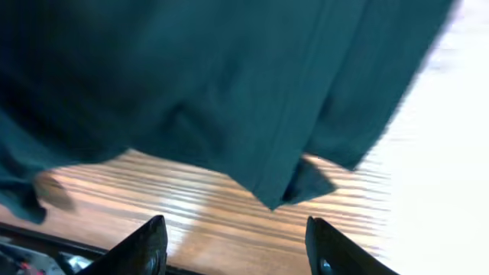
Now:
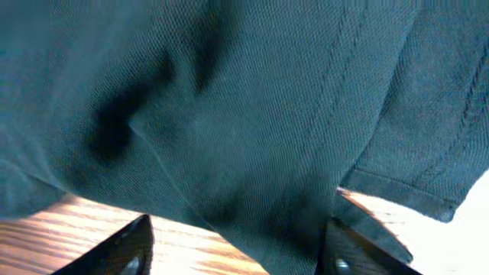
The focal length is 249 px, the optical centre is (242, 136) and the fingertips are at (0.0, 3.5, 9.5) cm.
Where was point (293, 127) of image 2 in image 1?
[270, 125]
